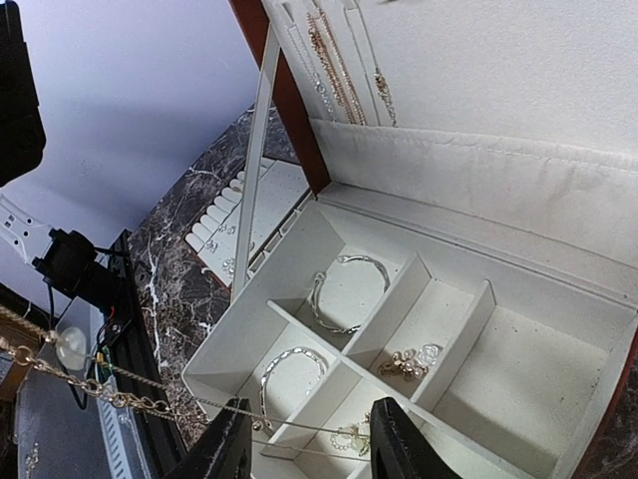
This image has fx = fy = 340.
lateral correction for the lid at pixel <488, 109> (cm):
right by 8
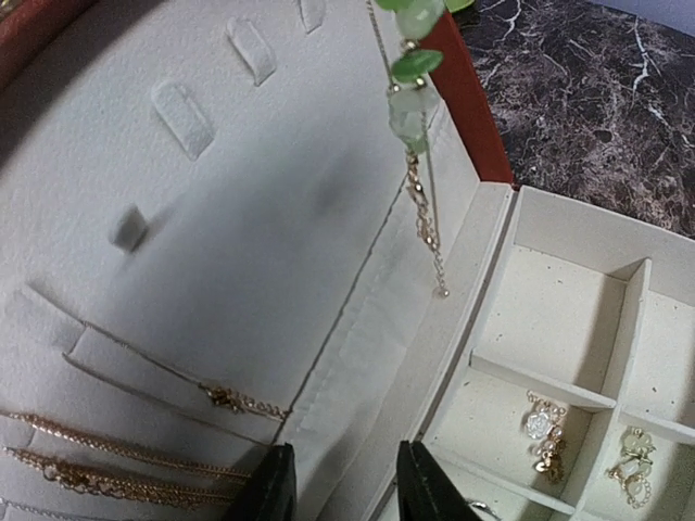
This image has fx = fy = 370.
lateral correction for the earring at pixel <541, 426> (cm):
right by 10
